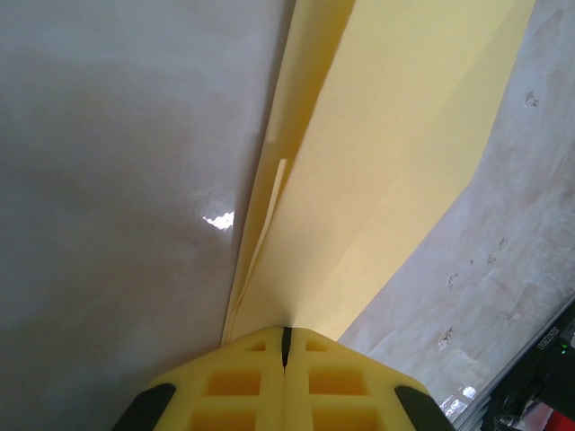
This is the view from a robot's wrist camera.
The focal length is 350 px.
Operator: How far away from the viewer does the spot at x=160, y=233 sit, in cm? Return JSON.
Robot: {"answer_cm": 6}
Operator: How far away from the viewer does the spot at x=386, y=185 sit, in cm? Return JSON.
Robot: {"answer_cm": 10}
Operator: How far away from the viewer does the spot at x=526, y=204 sit, in cm? Return JSON.
Robot: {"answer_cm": 18}
Operator: How far away from the viewer does the spot at x=552, y=96 sit, in cm? Return JSON.
Robot: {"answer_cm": 15}
Operator: How far away from the viewer does the spot at x=456, y=172 sit, in cm? Return JSON.
Robot: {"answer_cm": 12}
